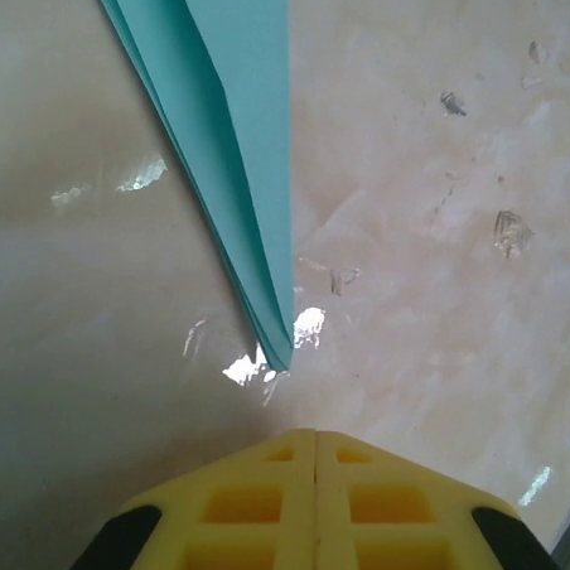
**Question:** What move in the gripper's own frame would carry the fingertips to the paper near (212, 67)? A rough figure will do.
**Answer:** left by 2 cm / up by 7 cm / forward by 3 cm

